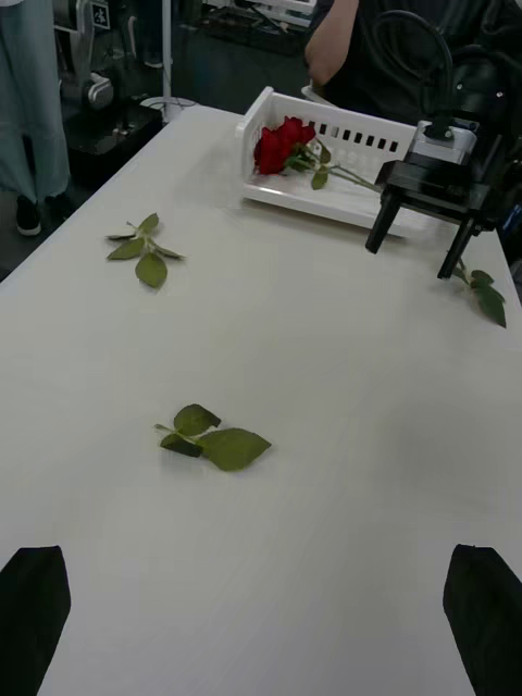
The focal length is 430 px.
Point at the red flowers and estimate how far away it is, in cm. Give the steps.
Pixel: (281, 145)
Opposite edges: (255, 167), (301, 120)
Size in pixels = sqrt((301 - 255)^2 + (167 - 120)^2) = 66 px
Physical size ≈ 13.1 cm
Depth = focal length * physical size / size in pixels = 430 * 13.1 / 66 = 85.3 cm
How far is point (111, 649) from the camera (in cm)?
30.9
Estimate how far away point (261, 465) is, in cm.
42.4
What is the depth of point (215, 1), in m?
3.92
